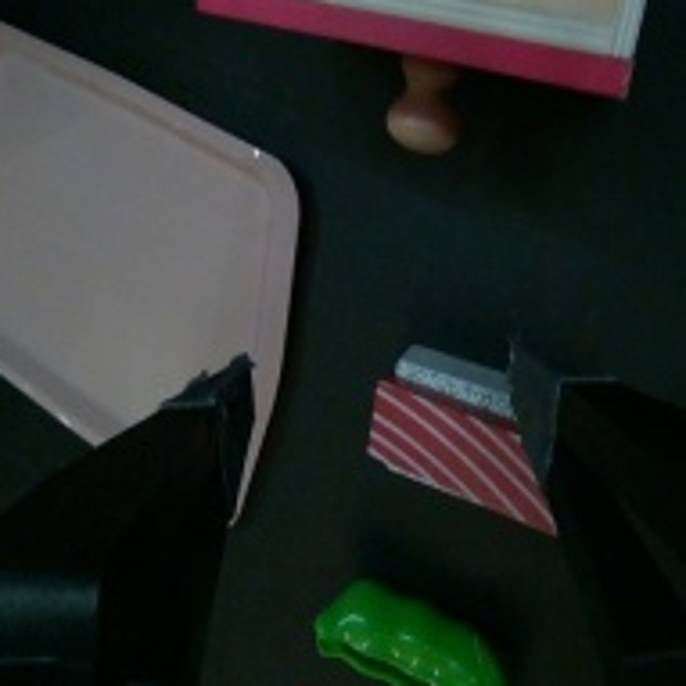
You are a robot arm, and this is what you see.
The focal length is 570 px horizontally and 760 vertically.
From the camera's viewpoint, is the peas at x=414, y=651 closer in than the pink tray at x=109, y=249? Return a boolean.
true
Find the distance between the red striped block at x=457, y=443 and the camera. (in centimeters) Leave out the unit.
21.5
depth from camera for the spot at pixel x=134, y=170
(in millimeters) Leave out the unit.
311
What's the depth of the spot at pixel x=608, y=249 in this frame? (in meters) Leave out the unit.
0.218
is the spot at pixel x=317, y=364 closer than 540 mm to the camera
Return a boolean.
true
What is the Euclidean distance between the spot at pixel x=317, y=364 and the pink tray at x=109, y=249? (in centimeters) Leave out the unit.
14.0
